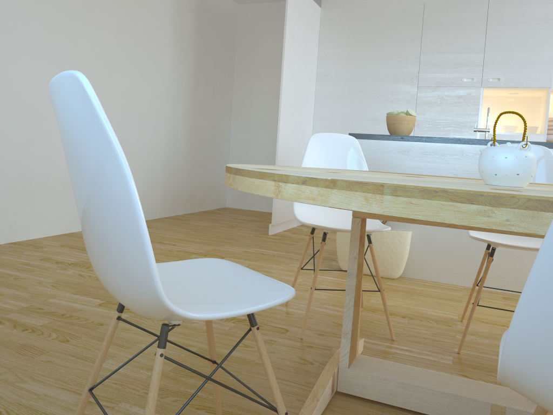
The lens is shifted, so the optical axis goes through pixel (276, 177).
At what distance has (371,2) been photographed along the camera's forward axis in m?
5.06

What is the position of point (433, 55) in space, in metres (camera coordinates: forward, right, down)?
(4.83, 1.59, -1.23)

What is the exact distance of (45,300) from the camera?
2.30 meters

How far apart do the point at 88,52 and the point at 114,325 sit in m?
3.45

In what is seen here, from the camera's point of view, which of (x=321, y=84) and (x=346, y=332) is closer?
(x=346, y=332)

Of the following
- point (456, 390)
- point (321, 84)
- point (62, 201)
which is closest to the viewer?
point (456, 390)

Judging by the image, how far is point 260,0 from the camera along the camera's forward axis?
6116 millimetres

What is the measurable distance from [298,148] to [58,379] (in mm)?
3666

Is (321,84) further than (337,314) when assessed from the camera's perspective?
Yes

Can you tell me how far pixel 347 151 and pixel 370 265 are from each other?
1014mm

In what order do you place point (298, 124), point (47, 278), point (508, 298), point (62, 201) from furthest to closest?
point (298, 124)
point (62, 201)
point (508, 298)
point (47, 278)

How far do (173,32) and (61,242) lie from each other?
101 inches

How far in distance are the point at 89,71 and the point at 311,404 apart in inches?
138

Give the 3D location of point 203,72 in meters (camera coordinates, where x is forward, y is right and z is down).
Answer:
(5.68, -0.87, -1.24)

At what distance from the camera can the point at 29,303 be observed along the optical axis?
2237mm

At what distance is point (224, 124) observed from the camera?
626 cm

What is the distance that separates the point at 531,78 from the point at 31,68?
4.32m

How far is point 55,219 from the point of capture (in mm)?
3838

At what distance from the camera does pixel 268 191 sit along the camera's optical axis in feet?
4.15

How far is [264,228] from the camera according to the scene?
4865mm

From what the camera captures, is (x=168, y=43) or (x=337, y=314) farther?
(x=168, y=43)

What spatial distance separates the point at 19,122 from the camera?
347 cm

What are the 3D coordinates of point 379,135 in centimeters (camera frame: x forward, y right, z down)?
(327, 71, -28)
